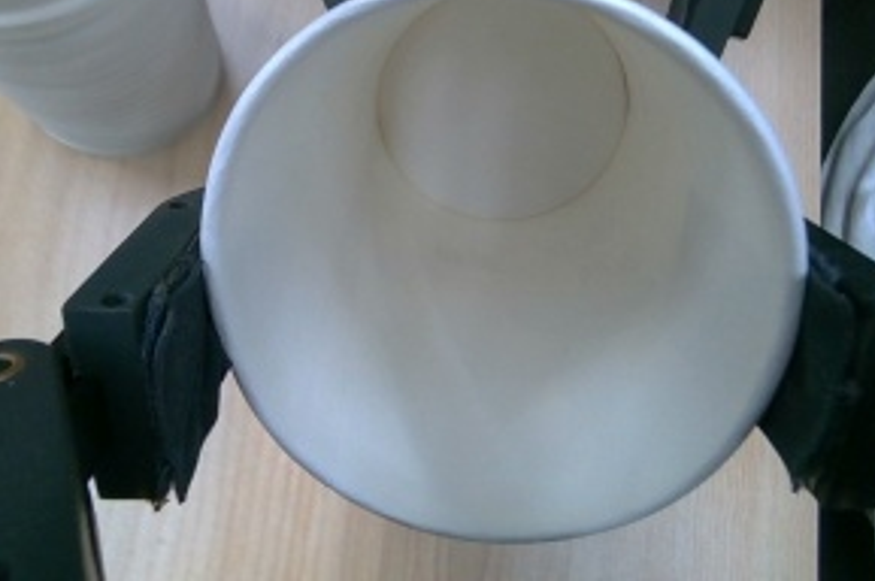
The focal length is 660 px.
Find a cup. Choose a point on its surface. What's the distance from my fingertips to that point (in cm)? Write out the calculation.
Where the fingertips would meet: pixel (452, 261), depth ≈ 11.4 cm
Cup: pixel (504, 252), depth ≈ 14.8 cm
Ahead = object depth − fingertip depth = 14.8 − 11.4 = 3.4 cm
Right of the fingertips ≈ 1.5 cm
Down from the fingertips ≈ 0.0 cm
Total distance = √(ahead² + right² + down²) = √(3.4² + 1.5² + 0.0²) = 3.7 cm
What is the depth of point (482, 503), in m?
0.089
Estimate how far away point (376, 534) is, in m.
0.218
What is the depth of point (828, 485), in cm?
7.3
